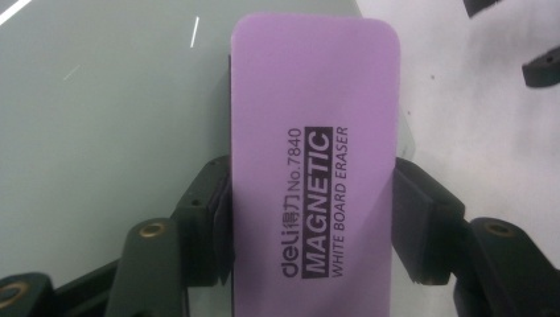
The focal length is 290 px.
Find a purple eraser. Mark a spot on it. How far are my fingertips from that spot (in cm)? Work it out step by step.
Where the fingertips would meet: pixel (304, 177), depth ≈ 11.4 cm
Purple eraser: pixel (316, 62), depth ≈ 7.9 cm
Ahead = object depth − fingertip depth = 7.9 − 11.4 = -3.5 cm
Right of the fingertips ≈ 0.0 cm
Down from the fingertips ≈ -3.4 cm
Total distance = √(ahead² + right² + down²) = √((-3.5)² + 0.0² + (-3.4)²) = 4.9 cm
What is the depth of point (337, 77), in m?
0.080
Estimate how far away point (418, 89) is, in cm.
25.7
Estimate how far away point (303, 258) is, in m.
0.081
